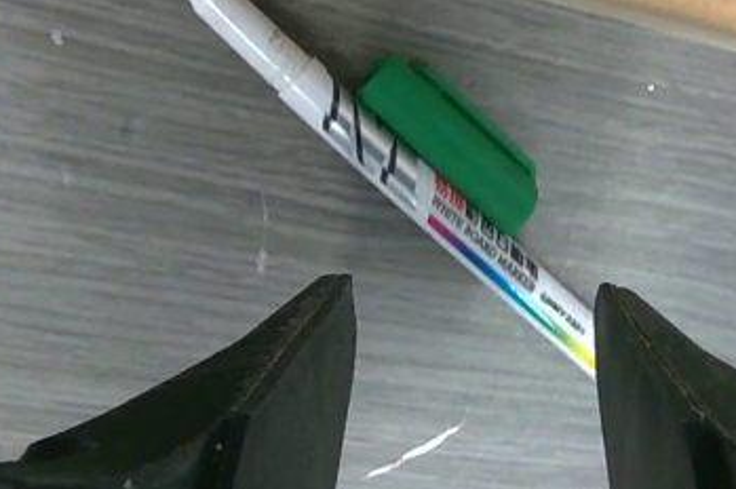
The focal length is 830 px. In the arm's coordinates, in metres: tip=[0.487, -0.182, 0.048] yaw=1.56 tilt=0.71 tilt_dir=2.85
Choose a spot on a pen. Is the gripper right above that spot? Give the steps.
Pen: at (325, 106)
Where the gripper would land: (443, 258)
Error right in the image ≈ -0.023 m
Error up in the image ≈ 0.034 m
Image right, in the arm's axes = (cos(yaw), sin(yaw)) = (cos(1.56), sin(1.56)) = (0.011, 1.000)
Image up, in the arm's axes = (-sin(yaw), cos(yaw)) = (-1.000, 0.011)
Move = error right × image right + error up × image up = -0.023 × (0.011, 1.000) + 0.034 × (-1.000, 0.011) = (-0.034, -0.023) m
New position = tip + move = (0.487, -0.182) + (-0.034, -0.023) = (0.453, -0.205) m
Length of the move = √((-0.034)² + (-0.023)²) = 0.041 m
Lined up (within 0.02 m)? 0.041 ≥ 0.02, so no
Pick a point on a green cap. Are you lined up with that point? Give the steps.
Green cap: at (410, 95)
Where the gripper would land: (443, 258)
Error right in the image ≈ -0.008 m
Error up in the image ≈ 0.035 m
Image right, in the arm's axes = (cos(yaw), sin(yaw)) = (cos(1.56), sin(1.56)) = (0.011, 1.000)
Image up, in the arm's axes = (-sin(yaw), cos(yaw)) = (-1.000, 0.011)
Move = error right × image right + error up × image up = -0.008 × (0.011, 1.000) + 0.035 × (-1.000, 0.011) = (-0.035, -0.008) m
New position = tip + move = (0.487, -0.182) + (-0.035, -0.008) = (0.452, -0.190) m
Length of the move = √((-0.035)² + (-0.008)²) = 0.036 m
Lined up (within 0.02 m)? 0.036 ≥ 0.02, so no
